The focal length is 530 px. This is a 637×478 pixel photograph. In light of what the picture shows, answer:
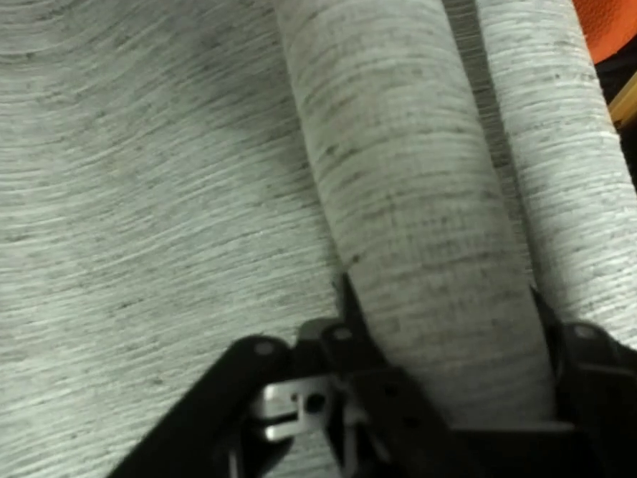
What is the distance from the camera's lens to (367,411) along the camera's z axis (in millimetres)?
91

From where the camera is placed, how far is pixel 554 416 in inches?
4.86

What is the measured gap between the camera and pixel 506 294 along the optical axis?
0.133 meters

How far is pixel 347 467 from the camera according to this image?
10.7 cm

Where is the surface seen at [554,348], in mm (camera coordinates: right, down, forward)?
(58, 27, 128)

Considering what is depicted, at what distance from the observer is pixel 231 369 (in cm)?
11.1

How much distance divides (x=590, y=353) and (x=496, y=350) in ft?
0.069

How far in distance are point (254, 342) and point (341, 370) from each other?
0.072 ft

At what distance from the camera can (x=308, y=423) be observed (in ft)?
0.391

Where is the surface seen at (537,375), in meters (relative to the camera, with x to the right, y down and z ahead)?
(0.056, 0.035, 0.132)

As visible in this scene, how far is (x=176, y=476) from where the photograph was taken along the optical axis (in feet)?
0.273

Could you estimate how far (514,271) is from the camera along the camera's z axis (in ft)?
0.444

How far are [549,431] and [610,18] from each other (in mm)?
1244

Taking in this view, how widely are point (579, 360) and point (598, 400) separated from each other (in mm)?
20

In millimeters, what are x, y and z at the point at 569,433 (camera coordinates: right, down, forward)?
(45, 35, 94)

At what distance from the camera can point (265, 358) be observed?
11.4cm
